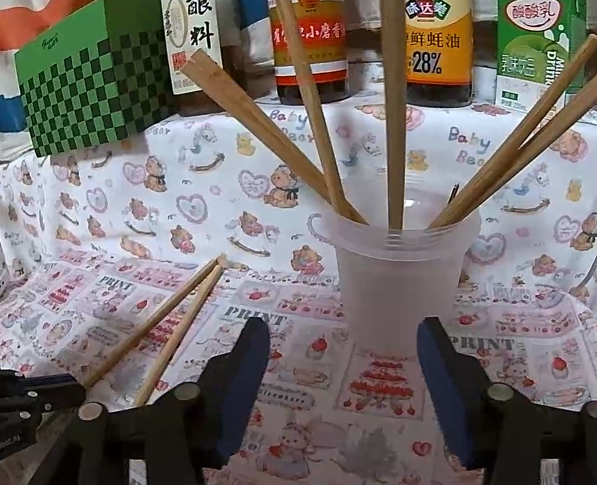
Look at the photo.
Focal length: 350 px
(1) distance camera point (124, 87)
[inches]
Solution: 9.9 inches
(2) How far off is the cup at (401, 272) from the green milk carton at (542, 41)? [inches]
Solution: 7.8 inches
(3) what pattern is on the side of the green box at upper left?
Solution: It has a green and black checkerboard pattern.
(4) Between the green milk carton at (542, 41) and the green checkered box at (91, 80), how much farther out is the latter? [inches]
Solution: 2.9 inches
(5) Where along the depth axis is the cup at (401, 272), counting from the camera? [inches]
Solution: 6.9 inches
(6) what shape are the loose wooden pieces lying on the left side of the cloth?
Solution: They are long, thin, straight sticks.
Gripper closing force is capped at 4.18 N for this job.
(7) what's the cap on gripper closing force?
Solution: The closing force is capped at 4.18 N.
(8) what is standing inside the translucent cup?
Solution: Several wooden sticks are standing in the cup.
